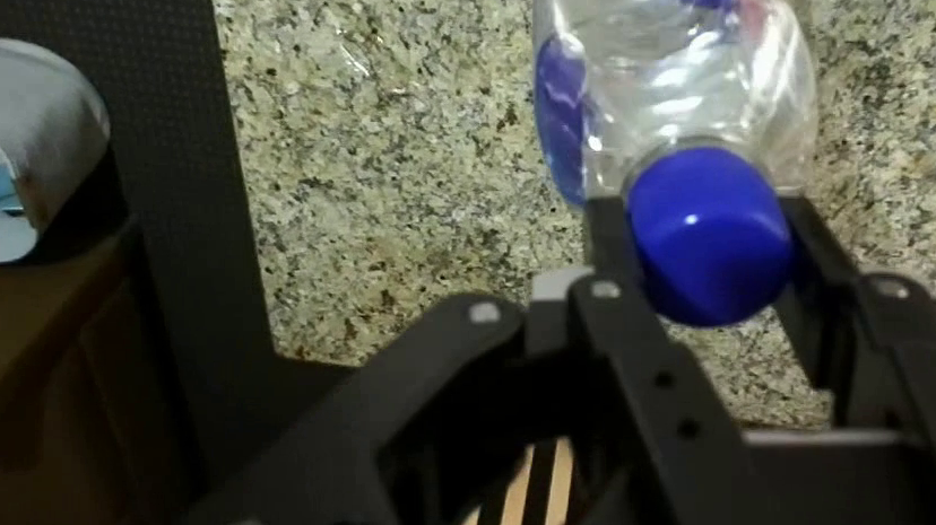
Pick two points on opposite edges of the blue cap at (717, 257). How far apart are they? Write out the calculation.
Real size ≈ 3.6 cm
Edge pixels: (690, 149), (734, 322)
Apparent size = √((734 − 690)² + (322 − 149)²) = 179 px
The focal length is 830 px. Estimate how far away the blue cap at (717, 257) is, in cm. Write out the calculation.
Depth = focal length × real size ÷ apparent size = 830 × 3.6 ÷ 179 = 16.7 cm
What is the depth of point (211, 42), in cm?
170.8
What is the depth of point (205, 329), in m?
2.190
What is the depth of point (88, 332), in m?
1.840
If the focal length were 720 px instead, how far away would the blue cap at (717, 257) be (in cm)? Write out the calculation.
Depth = focal length × real size ÷ apparent size = 720 × 3.6 ÷ 179 = 14.5 cm
